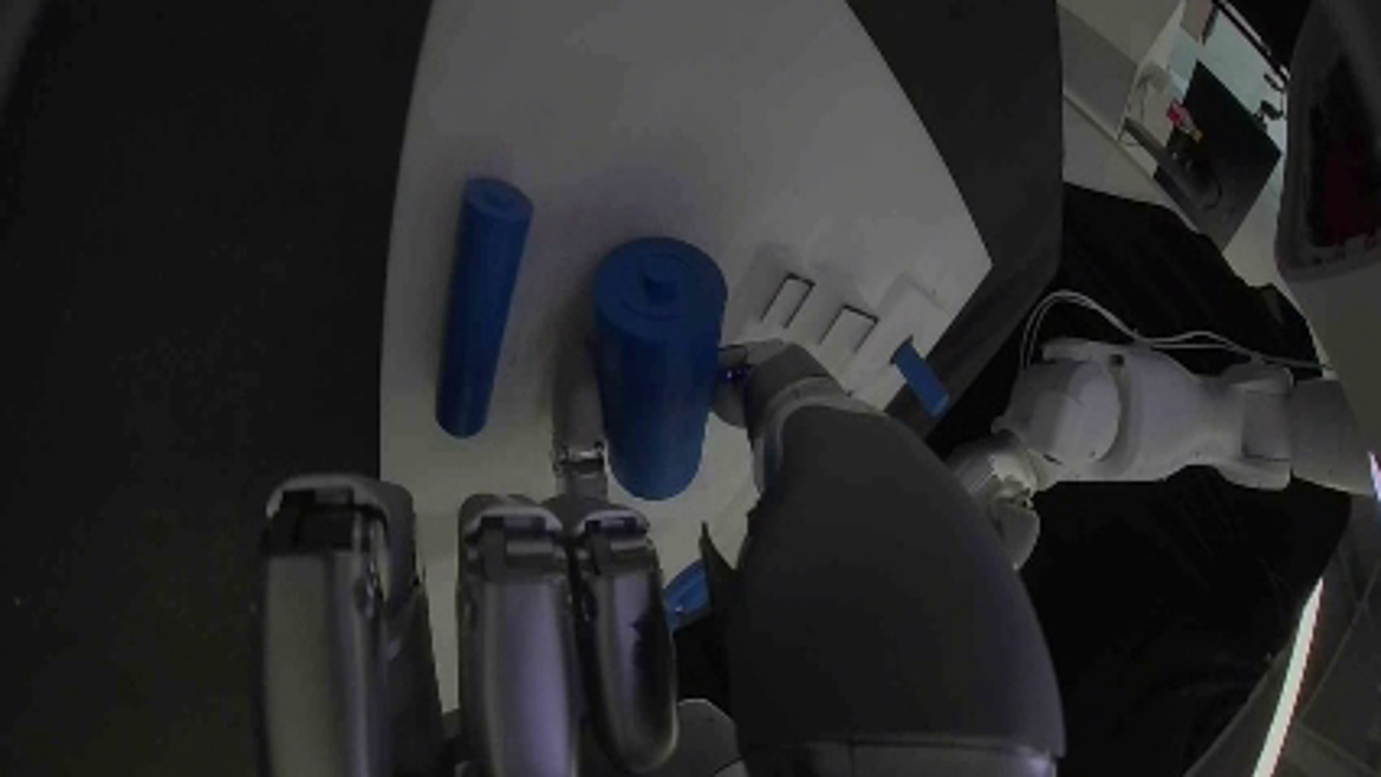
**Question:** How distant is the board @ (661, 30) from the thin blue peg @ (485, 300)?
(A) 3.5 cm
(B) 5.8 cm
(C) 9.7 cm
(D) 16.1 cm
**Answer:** (B) 5.8 cm

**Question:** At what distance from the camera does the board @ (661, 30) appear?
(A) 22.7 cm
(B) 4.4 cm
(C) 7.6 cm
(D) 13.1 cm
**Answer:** (C) 7.6 cm

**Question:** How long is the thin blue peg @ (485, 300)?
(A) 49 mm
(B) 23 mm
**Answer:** (A) 49 mm

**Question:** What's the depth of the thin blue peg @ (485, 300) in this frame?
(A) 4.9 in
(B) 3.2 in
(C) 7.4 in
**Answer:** (B) 3.2 in

